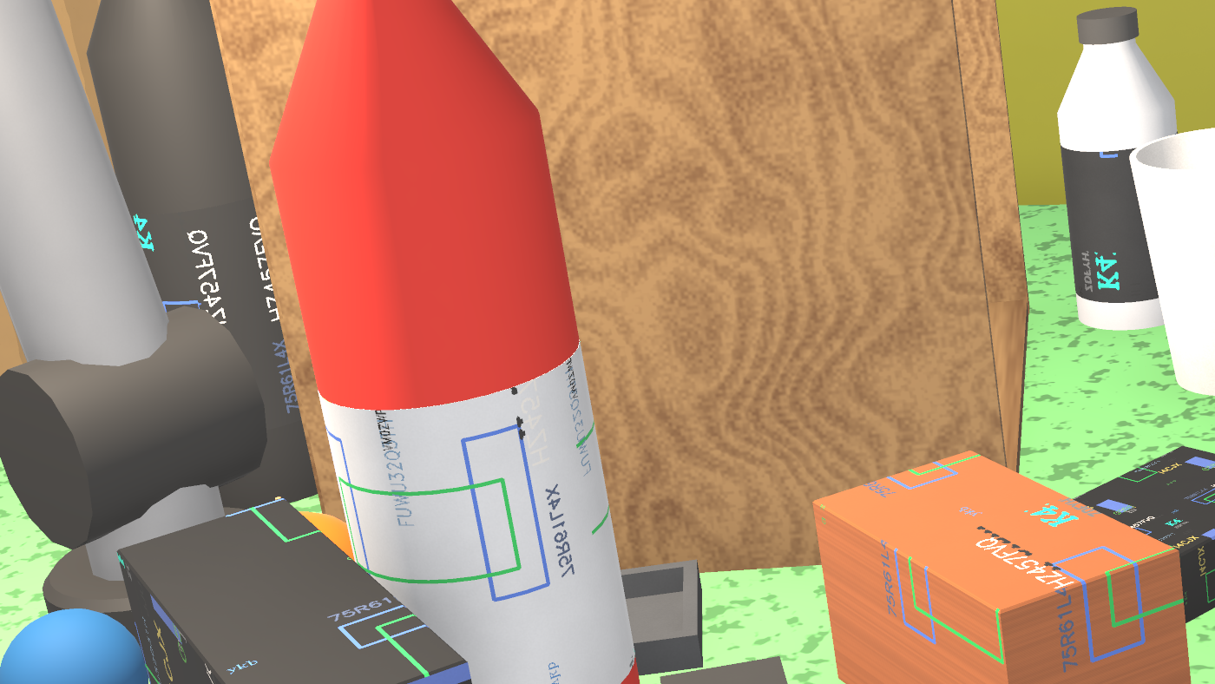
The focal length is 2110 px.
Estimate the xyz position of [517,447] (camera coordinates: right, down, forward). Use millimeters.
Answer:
(-28, 33, 669)

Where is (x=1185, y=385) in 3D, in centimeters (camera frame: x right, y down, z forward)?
(27.4, 2.1, 99.9)

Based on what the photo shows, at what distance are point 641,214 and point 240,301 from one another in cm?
26.4

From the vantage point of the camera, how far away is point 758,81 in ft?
2.680

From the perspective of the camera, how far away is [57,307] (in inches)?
34.15

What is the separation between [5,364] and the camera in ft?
11.375

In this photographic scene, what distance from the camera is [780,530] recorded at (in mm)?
876

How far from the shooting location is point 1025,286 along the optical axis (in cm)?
114.4

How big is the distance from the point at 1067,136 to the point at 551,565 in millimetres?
507

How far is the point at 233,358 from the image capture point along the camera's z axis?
0.896 meters

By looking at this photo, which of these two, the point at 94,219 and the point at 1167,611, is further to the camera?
the point at 94,219

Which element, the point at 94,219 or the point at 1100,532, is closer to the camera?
the point at 1100,532

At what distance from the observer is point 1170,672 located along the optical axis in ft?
2.220

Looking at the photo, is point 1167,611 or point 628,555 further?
point 628,555

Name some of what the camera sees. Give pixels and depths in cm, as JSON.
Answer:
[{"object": "bottle", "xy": [1100, 173], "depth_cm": 107.4}]

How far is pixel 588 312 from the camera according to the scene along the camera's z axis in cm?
86.2

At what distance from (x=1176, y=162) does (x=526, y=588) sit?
476 mm

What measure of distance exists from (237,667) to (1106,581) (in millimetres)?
269
